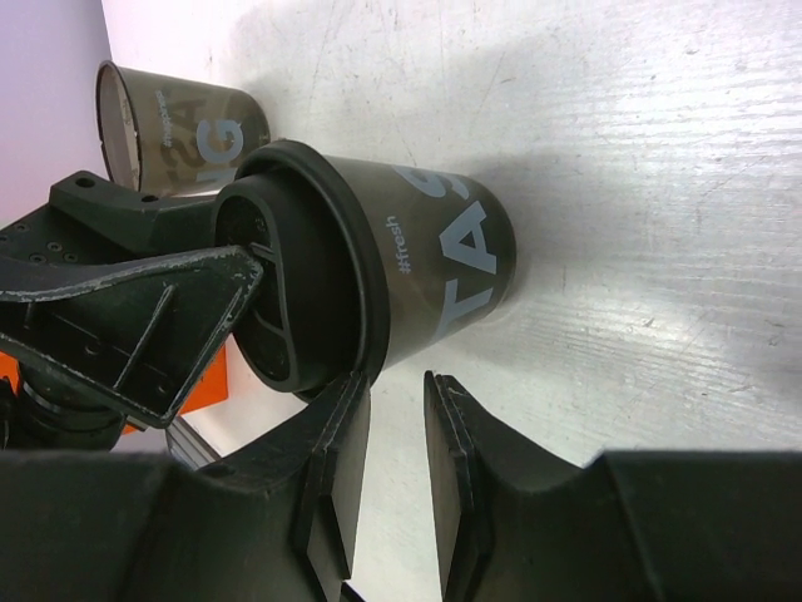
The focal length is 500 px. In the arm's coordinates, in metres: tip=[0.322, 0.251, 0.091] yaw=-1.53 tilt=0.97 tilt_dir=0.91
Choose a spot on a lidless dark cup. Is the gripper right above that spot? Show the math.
Lidless dark cup: pixel (177, 137)
Where the gripper would land: (388, 361)
Offset right in the image: about -0.209 m
Offset up in the image: about 0.067 m
Image right, in the arm's axes = (cos(yaw), sin(yaw)) = (cos(-1.53), sin(-1.53)) = (0.041, -0.999)
Image up, in the arm's axes = (-sin(yaw), cos(yaw)) = (0.999, 0.041)
Move = offset right * image right + offset up * image up = -0.209 * (0.041, -0.999) + 0.067 * (0.999, 0.041) = (0.058, 0.212) m
Goal = tip + move = (0.322, 0.251) + (0.058, 0.212) = (0.380, 0.463) m
Length of the move = sqrt(0.058^2 + 0.212^2) = 0.220 m
Lined up (within 0.02 m)? 0.220 >= 0.02, so no
